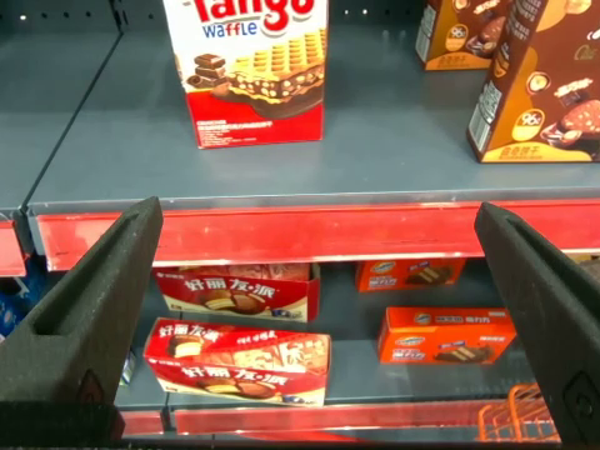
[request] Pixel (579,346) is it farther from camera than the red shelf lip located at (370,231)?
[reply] no
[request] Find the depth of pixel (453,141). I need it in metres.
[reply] Pixel (453,141) has a depth from the camera of 0.317 metres.
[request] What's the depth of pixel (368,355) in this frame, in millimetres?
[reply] Looking through the camera, pixel (368,355) is about 626 millimetres away.
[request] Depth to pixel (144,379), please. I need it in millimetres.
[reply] In this image, the depth of pixel (144,379) is roughly 585 millimetres.
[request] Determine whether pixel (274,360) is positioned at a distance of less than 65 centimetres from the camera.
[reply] yes
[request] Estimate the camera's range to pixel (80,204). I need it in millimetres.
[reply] Pixel (80,204) lies at roughly 269 millimetres from the camera.
